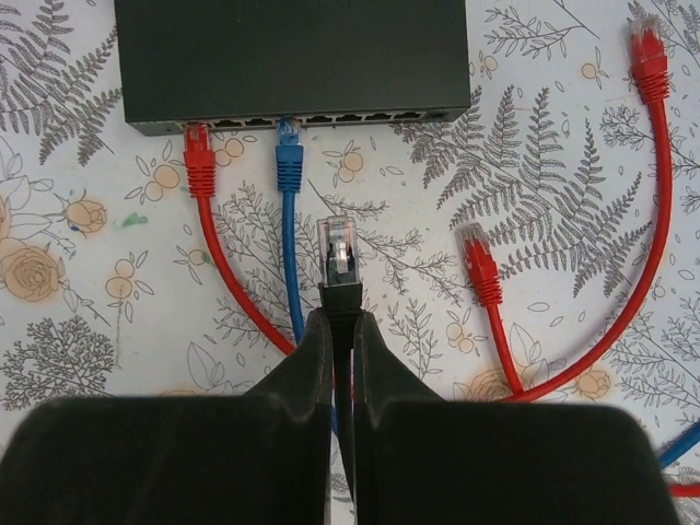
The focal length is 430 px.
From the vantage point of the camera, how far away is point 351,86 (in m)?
0.20

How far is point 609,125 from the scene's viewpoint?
0.771 ft

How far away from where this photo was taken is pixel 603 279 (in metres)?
0.24

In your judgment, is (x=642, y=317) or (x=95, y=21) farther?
(x=642, y=317)

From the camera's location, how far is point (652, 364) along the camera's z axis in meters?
0.24

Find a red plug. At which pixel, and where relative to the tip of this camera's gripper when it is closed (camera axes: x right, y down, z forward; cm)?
(198,148), offset (-7.0, -7.5, 5.2)

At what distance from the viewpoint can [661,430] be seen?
0.25 meters

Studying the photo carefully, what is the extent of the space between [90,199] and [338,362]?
16.1 centimetres

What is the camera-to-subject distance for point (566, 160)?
234mm

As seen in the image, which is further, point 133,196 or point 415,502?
point 133,196

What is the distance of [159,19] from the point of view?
0.615ft

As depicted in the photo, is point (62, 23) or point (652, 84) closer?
point (62, 23)

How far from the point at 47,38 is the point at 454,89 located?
19.8cm

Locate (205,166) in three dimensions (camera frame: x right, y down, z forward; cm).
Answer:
(-6.9, -4.7, 20.2)

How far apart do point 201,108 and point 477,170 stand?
14.1cm

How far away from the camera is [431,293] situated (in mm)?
231

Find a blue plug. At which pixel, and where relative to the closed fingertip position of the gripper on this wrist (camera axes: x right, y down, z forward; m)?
(288,153), offset (-0.028, -0.073, 0.055)

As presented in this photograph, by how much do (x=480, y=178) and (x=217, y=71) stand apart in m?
0.14

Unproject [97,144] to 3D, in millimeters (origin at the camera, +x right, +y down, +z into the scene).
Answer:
(-125, -61, 211)
